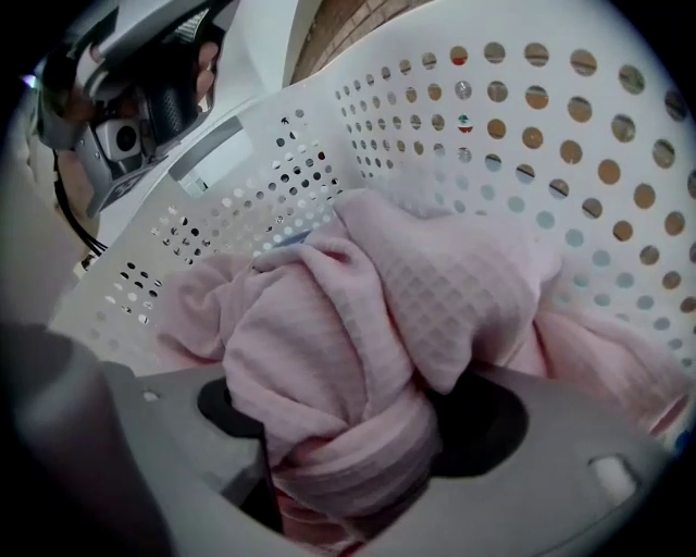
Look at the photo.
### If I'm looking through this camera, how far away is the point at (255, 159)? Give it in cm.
13.7 cm

